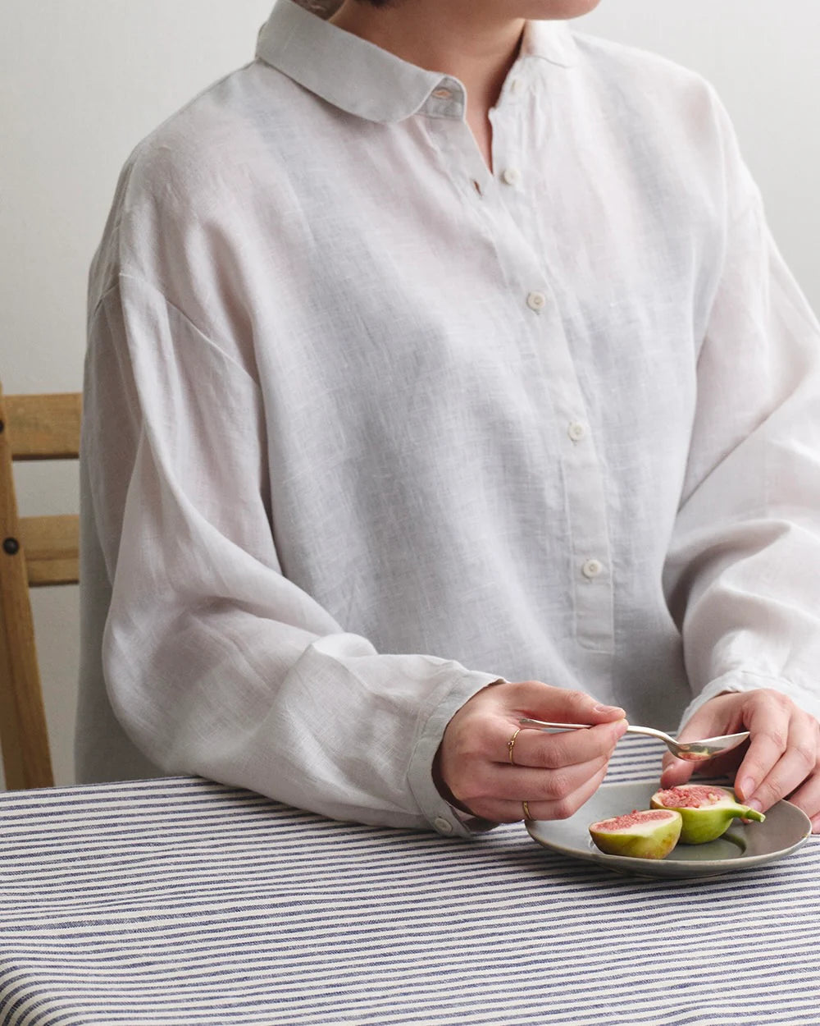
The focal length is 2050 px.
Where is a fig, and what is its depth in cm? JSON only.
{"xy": [703, 811], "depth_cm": 117.9}
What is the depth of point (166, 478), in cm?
138.6
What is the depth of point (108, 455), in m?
1.505
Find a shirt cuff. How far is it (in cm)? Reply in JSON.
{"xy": [426, 758], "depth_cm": 123.8}
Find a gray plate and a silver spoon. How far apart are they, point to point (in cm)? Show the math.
Gray plate: at (681, 857), depth ≈ 116.0 cm
Silver spoon: at (671, 743), depth ≈ 127.3 cm
Difference in the image plane ≈ 5.2 cm
Depth difference = 127.3 - 116.0 = 11.3 cm
Distance = √(difference in the image plane² + depth difference²) = √(5.2² + 11.3²) = 12.4 cm
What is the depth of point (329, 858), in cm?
119.6
